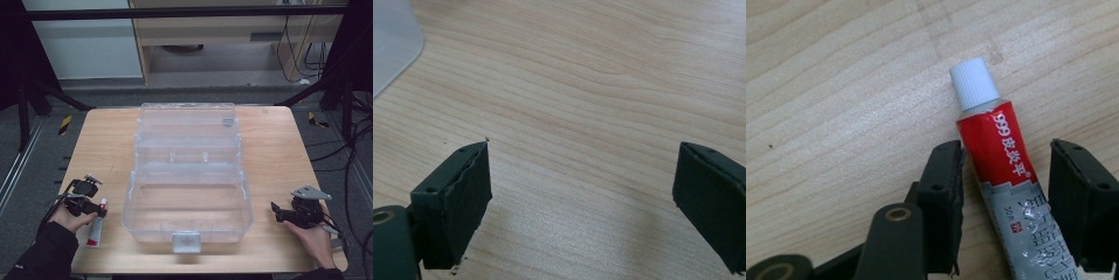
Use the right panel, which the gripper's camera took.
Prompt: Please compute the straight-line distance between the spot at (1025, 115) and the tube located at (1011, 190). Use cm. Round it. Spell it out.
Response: four centimetres

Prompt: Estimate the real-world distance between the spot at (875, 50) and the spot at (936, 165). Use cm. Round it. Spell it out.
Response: six centimetres

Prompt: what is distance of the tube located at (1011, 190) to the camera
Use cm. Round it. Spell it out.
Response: nine centimetres

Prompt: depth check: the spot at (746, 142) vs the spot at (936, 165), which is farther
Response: the spot at (746, 142)

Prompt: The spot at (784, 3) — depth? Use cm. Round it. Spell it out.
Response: thirteen centimetres

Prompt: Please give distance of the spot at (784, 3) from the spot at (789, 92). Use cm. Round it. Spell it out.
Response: three centimetres

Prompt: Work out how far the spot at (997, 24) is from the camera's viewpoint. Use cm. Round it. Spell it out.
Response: twelve centimetres

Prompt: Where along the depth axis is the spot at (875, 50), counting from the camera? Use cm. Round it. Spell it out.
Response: twelve centimetres

